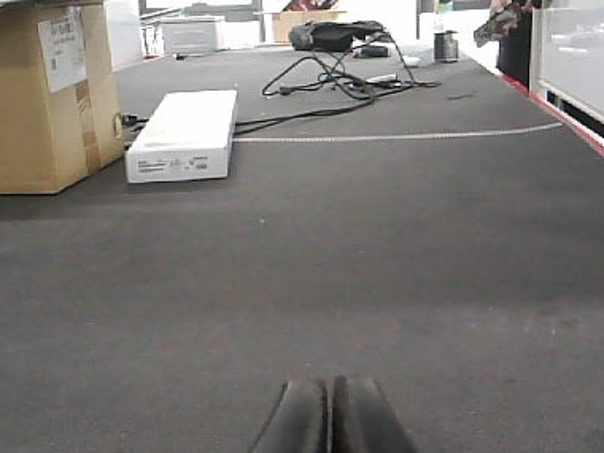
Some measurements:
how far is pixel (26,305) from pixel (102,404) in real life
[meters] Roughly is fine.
Going straight from pixel (102,404) to pixel (26,305) covers 0.21m.

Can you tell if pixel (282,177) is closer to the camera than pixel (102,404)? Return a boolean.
False

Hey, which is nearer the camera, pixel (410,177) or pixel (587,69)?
Between pixel (410,177) and pixel (587,69), the one closer to the camera is pixel (410,177).

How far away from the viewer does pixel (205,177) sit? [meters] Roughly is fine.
The distance from the camera to pixel (205,177) comes out to 1.11m.

